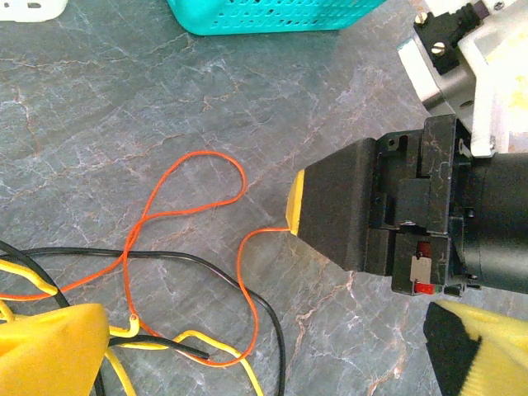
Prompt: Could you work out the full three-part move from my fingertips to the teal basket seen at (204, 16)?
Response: The move is 0.043 m to the left, 0.088 m up and 0.185 m forward.

